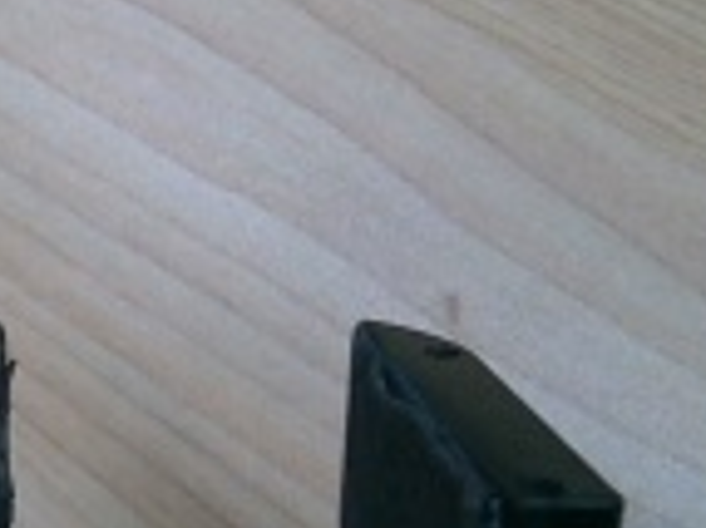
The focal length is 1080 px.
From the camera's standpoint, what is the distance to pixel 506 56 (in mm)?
168

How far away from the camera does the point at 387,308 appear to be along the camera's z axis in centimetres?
14.9

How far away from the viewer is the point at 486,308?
0.150m

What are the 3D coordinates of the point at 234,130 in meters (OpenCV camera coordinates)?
(-0.018, -0.020, 0.161)

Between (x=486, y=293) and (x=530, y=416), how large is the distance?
2.61 inches

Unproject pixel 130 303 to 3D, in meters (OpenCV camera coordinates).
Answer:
(-0.031, 0.005, 0.147)

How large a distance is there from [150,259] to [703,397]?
0.238ft

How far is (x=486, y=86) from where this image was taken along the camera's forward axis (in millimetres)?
166

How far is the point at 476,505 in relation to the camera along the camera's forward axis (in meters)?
0.075

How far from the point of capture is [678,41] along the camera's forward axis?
0.170 meters

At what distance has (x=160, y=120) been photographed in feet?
0.527

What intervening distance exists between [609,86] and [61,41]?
0.081m

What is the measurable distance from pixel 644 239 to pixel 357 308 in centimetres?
3.8

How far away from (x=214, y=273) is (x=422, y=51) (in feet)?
0.153

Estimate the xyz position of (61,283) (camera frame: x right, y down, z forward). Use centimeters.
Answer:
(-4.1, 0.3, 14.8)

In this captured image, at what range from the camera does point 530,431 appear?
0.272 feet

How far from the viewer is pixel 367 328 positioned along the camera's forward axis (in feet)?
0.329
